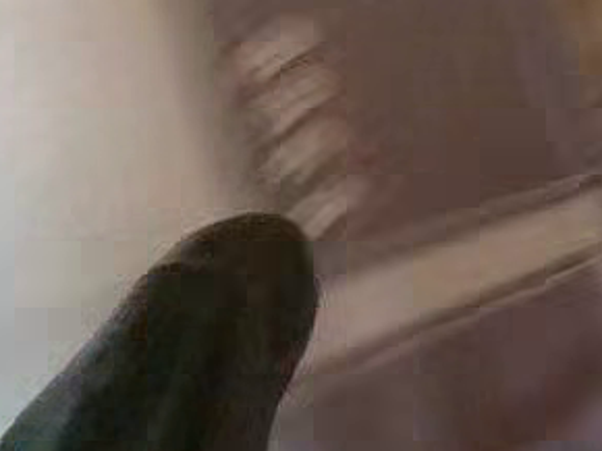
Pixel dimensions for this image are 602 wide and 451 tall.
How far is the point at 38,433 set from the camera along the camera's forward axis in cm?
6.4

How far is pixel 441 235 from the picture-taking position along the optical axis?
806 mm

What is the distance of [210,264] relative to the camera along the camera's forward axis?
0.263 feet

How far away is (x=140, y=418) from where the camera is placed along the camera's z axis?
0.203 ft

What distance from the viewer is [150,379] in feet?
0.212

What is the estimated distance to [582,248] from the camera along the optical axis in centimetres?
89.0

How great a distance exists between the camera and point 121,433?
2.41 inches

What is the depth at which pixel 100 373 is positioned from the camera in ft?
0.219
